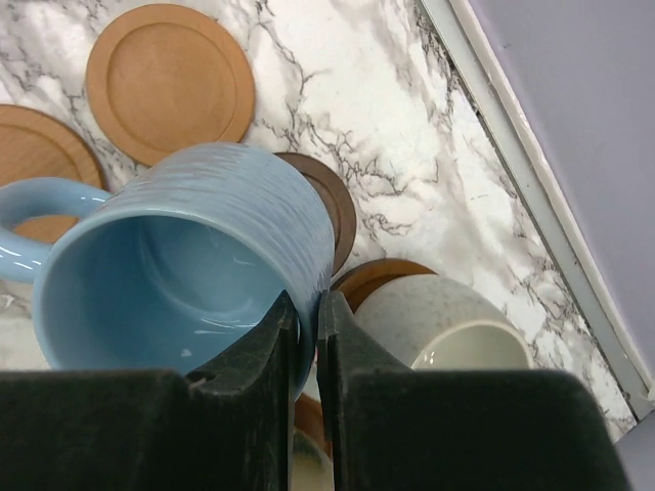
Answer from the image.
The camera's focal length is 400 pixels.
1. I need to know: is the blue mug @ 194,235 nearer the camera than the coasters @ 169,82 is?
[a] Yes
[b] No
a
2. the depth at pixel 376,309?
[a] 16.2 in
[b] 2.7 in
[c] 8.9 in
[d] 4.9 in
c
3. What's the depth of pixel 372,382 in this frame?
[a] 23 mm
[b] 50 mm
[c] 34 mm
c
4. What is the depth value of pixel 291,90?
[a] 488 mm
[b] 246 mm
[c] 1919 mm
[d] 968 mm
b
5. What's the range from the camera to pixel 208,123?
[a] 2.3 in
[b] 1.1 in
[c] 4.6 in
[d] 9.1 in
d
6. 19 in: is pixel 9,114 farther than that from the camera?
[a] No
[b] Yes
a
